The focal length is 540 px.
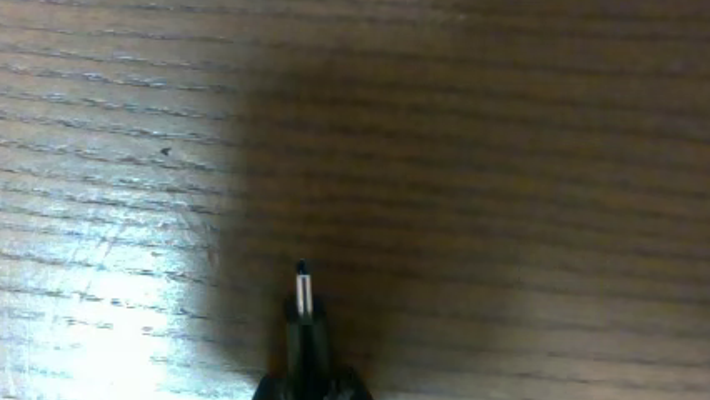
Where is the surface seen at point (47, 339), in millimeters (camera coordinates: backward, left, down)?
(-89, 54, 25)

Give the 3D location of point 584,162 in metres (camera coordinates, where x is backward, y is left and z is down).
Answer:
(-0.089, -0.036, -0.006)

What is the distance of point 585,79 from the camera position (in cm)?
8.6

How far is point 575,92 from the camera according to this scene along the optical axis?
3.41 inches

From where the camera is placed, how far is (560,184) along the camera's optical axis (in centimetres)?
9.0

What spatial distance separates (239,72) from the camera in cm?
8.2

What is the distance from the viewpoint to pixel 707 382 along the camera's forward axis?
100 mm

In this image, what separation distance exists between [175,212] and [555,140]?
0.061m

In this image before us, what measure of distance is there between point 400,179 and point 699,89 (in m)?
0.046

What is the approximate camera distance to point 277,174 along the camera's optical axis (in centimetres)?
8.6

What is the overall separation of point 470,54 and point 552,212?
29 mm

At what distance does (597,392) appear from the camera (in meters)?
0.099

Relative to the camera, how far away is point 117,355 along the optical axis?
91 millimetres

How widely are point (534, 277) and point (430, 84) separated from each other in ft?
0.120
